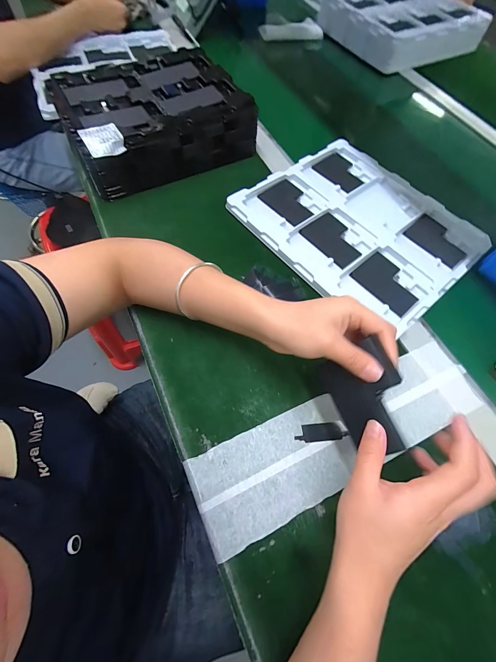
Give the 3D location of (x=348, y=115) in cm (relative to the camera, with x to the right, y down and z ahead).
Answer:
(36.3, -78.0, 101.4)

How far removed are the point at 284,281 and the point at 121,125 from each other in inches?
13.33

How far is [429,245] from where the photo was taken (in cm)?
43.2

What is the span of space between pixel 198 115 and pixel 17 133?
562 millimetres

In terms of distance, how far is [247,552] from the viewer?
25.9 cm

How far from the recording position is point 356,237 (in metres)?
0.428

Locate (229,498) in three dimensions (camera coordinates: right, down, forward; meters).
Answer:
(-0.018, 0.165, 0.277)

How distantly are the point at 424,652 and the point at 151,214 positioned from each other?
593 millimetres

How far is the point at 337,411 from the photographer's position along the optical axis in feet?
1.052

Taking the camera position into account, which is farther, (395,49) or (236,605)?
(395,49)

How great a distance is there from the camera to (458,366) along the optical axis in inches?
13.93

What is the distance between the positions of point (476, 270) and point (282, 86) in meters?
0.904

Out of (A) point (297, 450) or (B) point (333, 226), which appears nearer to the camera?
(A) point (297, 450)

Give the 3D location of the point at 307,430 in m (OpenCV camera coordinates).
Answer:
(0.066, 0.110, 0.310)

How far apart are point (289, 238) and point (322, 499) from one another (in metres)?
0.332

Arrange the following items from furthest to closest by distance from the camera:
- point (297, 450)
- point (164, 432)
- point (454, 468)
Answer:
point (164, 432) → point (297, 450) → point (454, 468)

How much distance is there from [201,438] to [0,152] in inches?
38.42

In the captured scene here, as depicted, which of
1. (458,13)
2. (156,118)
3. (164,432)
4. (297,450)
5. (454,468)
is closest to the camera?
(454,468)

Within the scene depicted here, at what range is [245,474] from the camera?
28.8 cm

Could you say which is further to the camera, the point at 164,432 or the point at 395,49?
the point at 395,49

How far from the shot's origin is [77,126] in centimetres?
39.6

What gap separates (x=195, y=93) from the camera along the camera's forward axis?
18.49 inches

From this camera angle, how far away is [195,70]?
0.492 meters
